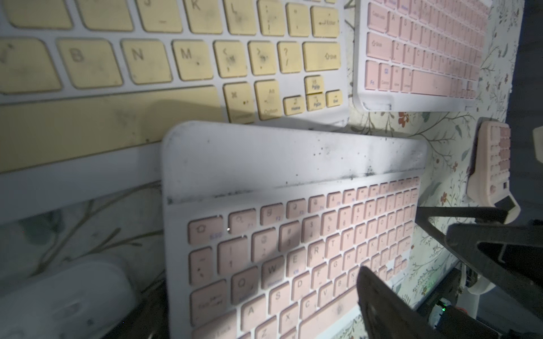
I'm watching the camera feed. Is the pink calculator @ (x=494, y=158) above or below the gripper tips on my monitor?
above
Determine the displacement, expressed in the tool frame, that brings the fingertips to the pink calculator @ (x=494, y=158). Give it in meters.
0.336 meters to the right, then 0.027 meters down, then 0.198 meters forward
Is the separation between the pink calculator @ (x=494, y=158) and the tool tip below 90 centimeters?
yes
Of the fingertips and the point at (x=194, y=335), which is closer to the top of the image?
the fingertips
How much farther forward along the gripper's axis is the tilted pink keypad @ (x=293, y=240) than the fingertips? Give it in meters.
0.018 meters
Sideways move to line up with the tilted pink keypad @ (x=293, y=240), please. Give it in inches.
0.5 inches to the right
